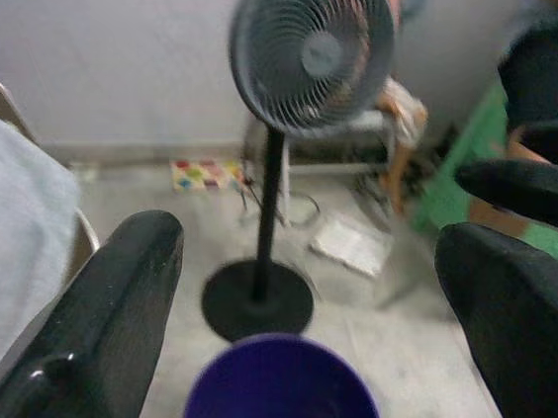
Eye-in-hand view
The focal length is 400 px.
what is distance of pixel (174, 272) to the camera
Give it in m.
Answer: 0.096 meters from the camera.
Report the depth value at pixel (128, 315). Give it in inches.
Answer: The camera is 2.6 inches from pixel (128, 315).
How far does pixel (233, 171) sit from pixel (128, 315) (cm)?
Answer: I'd say 145.3 centimeters.
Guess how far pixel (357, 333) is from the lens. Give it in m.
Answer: Roughly 1.039 meters.
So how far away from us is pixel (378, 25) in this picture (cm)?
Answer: Its depth is about 62.7 centimeters.
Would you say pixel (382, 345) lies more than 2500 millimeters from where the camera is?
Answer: Nope
